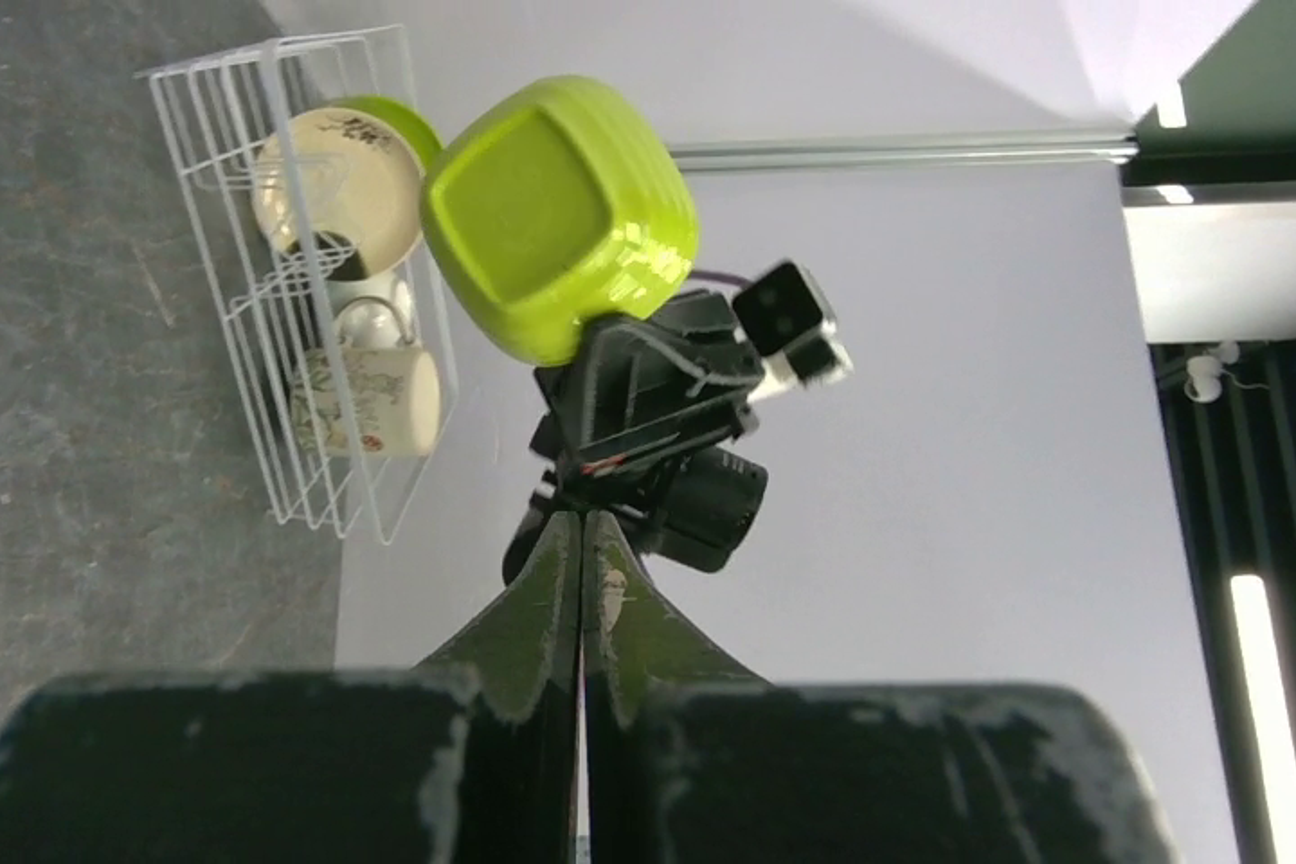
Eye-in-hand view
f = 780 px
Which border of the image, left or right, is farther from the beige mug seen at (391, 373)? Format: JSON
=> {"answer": "right"}
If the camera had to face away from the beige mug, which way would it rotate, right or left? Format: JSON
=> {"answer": "right"}
